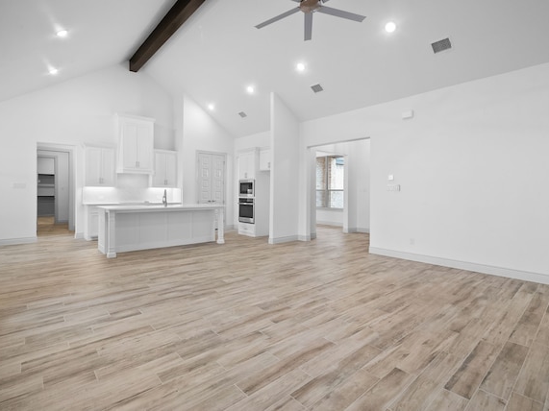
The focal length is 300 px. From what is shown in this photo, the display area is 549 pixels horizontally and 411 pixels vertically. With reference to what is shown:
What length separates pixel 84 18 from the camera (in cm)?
439

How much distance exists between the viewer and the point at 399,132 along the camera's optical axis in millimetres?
5354

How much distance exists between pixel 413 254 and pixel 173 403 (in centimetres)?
464

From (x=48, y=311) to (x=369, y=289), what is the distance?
11.0ft

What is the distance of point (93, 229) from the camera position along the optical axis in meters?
7.17

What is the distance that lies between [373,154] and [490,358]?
4.21 m

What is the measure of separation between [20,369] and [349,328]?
2.31 m

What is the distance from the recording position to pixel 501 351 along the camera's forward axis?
216cm

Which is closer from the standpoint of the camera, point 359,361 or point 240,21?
point 359,361

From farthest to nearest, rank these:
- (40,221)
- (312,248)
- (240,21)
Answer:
(40,221), (312,248), (240,21)

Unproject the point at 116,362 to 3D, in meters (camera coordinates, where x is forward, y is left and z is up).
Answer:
(2.00, 1.04, -1.04)

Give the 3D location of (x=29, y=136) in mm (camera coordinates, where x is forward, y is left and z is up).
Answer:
(6695, 5395, 1514)

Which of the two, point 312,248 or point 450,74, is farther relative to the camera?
point 312,248

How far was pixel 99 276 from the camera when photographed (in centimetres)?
409

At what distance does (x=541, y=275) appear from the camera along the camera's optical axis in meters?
3.88

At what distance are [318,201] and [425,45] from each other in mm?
7261

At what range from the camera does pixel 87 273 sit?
13.9 feet

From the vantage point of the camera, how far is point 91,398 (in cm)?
164

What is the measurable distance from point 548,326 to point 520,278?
1755mm

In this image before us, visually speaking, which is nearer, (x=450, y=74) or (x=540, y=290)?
(x=540, y=290)

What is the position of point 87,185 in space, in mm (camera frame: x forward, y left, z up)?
(7271, 4470, 473)

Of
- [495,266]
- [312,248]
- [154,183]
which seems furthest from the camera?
[154,183]

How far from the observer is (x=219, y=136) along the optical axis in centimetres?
917
